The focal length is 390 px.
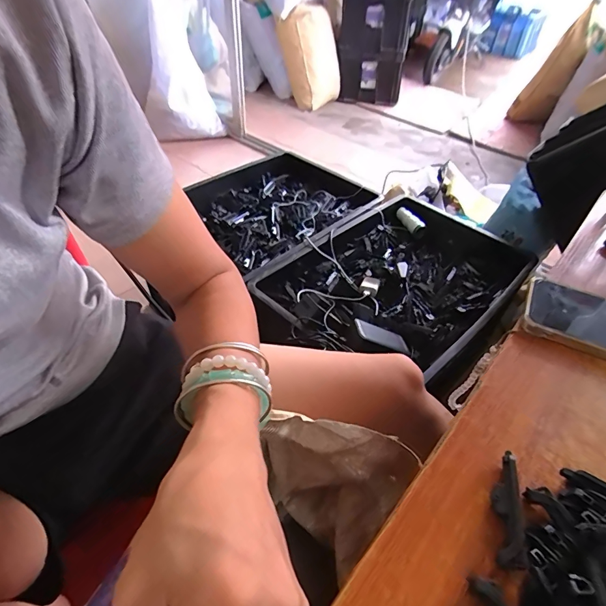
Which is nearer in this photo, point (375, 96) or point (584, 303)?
point (584, 303)

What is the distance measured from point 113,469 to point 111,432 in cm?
4.6

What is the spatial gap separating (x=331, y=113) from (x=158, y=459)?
257.8 cm

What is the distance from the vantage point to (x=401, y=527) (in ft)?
0.78

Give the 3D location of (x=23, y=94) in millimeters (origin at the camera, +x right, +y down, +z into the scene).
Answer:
(-116, -86, 171)

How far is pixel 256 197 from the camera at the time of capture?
3.850 ft

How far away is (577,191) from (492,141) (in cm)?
164.3

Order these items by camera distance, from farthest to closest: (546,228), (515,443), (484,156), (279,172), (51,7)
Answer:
(484,156)
(279,172)
(546,228)
(515,443)
(51,7)

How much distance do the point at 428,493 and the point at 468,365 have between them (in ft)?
3.49

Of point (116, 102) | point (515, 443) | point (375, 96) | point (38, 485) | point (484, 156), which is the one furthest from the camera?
point (375, 96)

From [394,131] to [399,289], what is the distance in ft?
5.79

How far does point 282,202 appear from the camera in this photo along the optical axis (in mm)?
1157

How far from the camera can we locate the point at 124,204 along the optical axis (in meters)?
0.24

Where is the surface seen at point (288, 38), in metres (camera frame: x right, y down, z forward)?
(-0.077, -1.533, 2.357)

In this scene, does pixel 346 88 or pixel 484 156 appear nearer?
pixel 484 156

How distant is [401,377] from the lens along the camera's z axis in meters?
0.45

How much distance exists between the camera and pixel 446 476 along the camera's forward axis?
10.28 inches

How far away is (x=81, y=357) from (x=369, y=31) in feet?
8.64

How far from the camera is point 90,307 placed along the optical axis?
34.7cm

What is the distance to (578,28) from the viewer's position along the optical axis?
2.02 metres

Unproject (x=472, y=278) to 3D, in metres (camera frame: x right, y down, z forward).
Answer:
(0.413, -0.058, 0.937)

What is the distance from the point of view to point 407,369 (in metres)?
0.45

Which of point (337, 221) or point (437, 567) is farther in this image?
point (337, 221)
